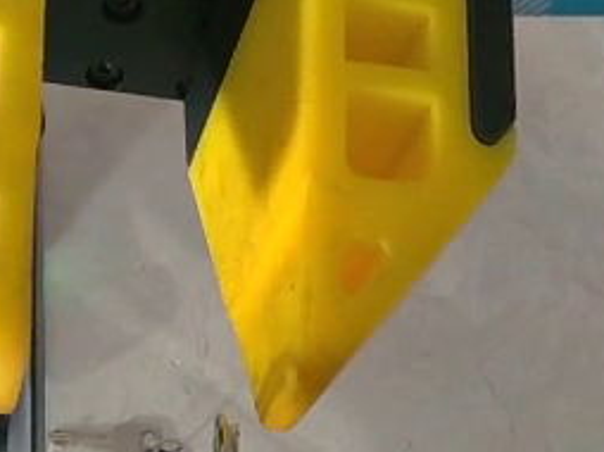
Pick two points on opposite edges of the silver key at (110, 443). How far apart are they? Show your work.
Real span ≈ 5.1 cm
Edge pixels: (53, 443), (160, 443)
Span in the image = 160 − 53 = 107 px
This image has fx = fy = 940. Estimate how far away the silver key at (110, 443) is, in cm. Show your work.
Distance from the camera = focal length × real span / span in the image = 940 × 5.1 / 107 = 44.8 cm
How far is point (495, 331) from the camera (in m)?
0.514
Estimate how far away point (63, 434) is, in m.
0.449
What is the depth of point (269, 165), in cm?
11.3
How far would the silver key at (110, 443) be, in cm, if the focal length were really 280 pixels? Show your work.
Distance from the camera = focal length × real span / span in the image = 280 × 5.1 / 107 = 13.3 cm
